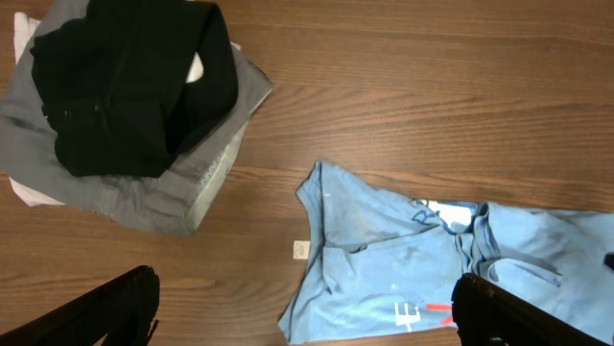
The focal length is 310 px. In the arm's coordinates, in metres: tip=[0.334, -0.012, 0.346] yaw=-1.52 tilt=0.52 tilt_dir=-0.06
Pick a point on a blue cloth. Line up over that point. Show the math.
Blue cloth: at (395, 250)
Spot straight below the gripper: (291, 213)
Error right in the image ~ 0.143 m
Error up in the image ~ -0.048 m
Image right, in the arm's axes = (cos(yaw), sin(yaw)) = (cos(-1.52), sin(-1.52)) = (0.051, -0.999)
Image up, in the arm's axes = (-sin(yaw), cos(yaw)) = (0.999, 0.051)
Move = error right * image right + error up * image up = 0.143 * (0.051, -0.999) + (-0.048) * (0.999, 0.051) = (-0.041, -0.145) m
New position = tip + move = (0.334, -0.012) + (-0.041, -0.145) = (0.293, -0.157) m
Length of the move = sqrt((-0.041)**2 + (-0.145)**2) = 0.151 m
Lined up to begin with (within 0.02 m)? 0.151 >= 0.02, so no
